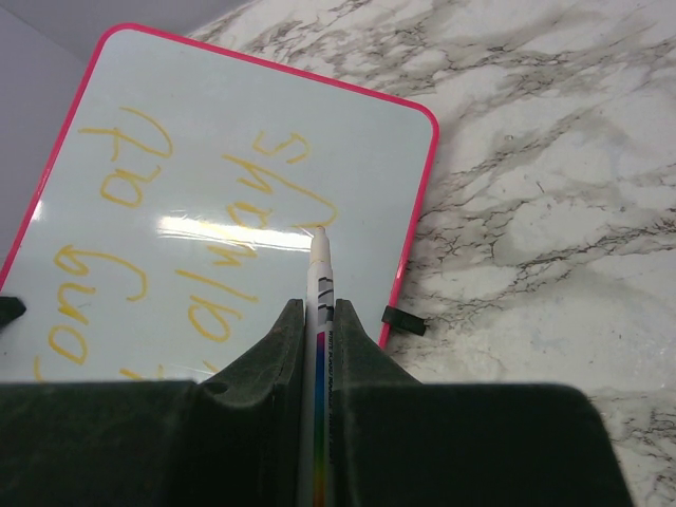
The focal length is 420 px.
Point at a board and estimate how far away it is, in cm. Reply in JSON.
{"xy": [201, 161], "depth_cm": 35.1}
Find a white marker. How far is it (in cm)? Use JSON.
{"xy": [315, 469], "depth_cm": 9.5}
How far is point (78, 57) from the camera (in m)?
0.763
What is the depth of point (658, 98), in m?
0.290
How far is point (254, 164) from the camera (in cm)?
35.1
